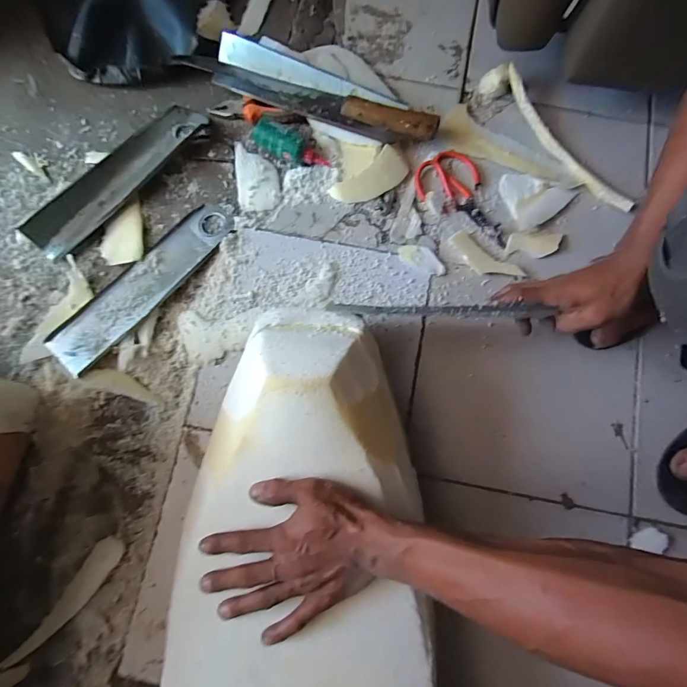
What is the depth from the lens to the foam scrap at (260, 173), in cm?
59.0
